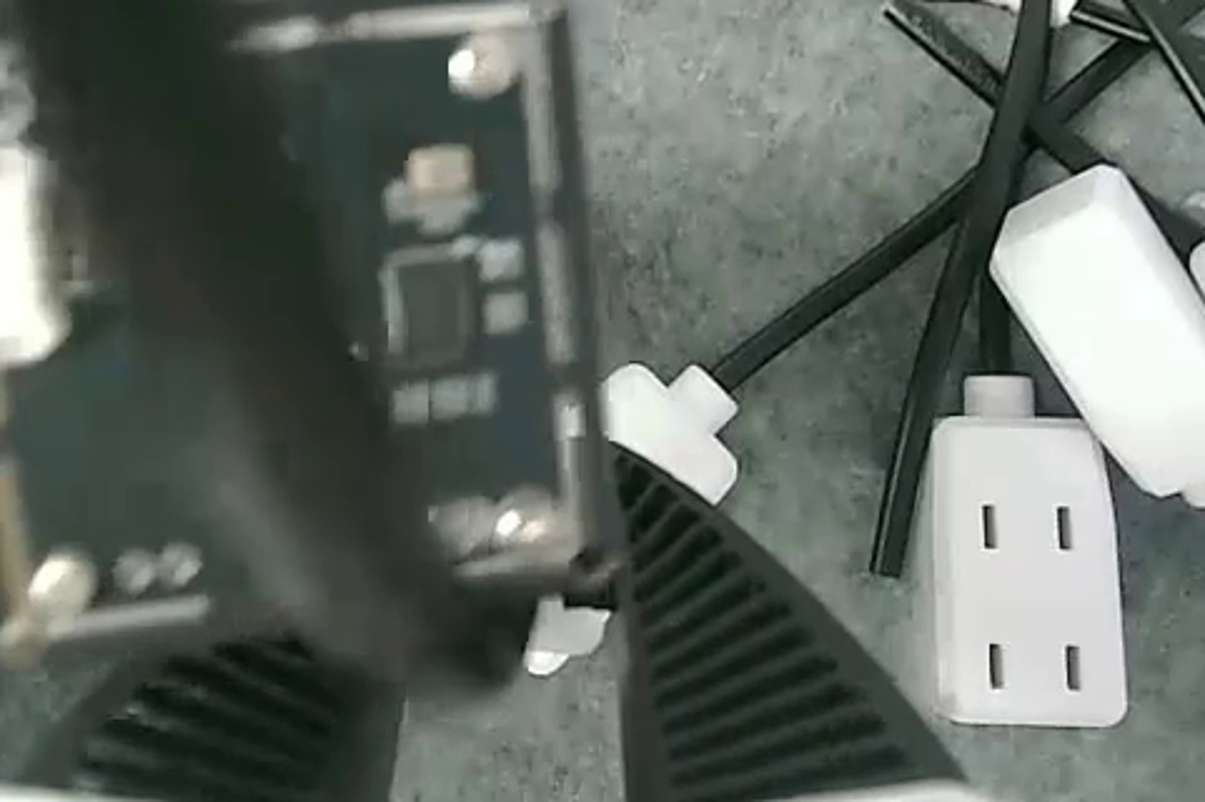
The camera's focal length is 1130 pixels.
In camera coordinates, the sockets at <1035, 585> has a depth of 181 mm.
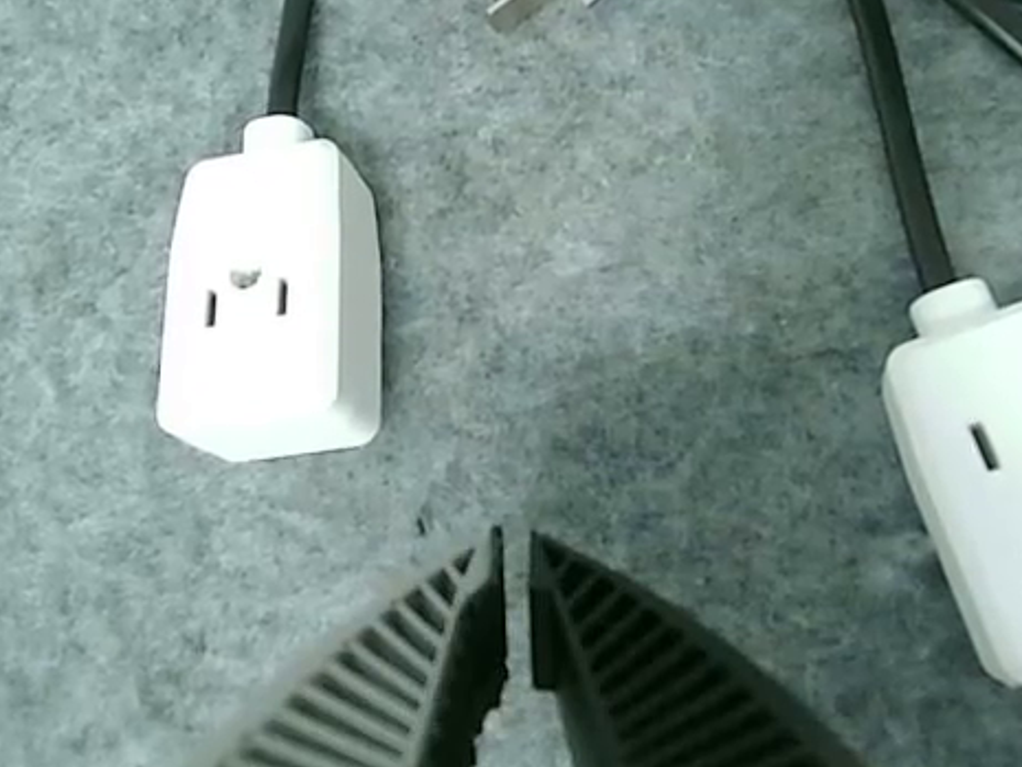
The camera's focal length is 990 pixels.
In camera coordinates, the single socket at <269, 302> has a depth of 153 mm.
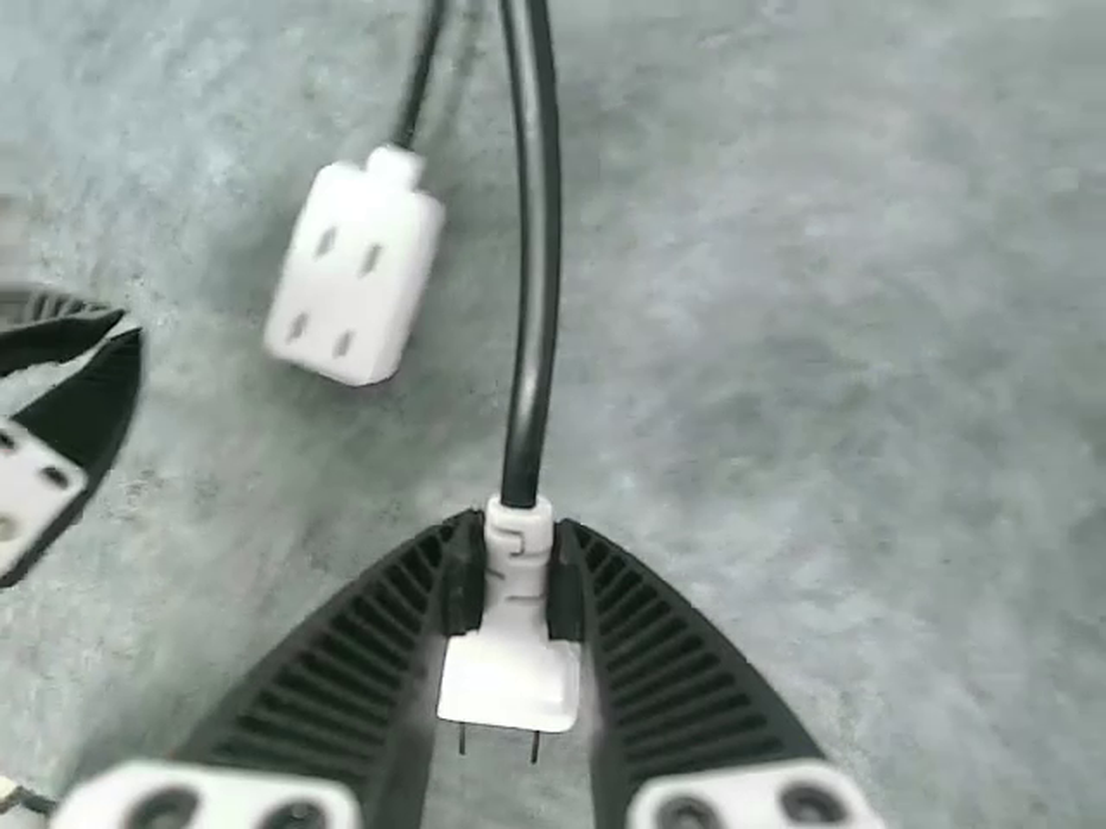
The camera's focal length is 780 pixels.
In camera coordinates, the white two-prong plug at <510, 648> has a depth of 128 mm.
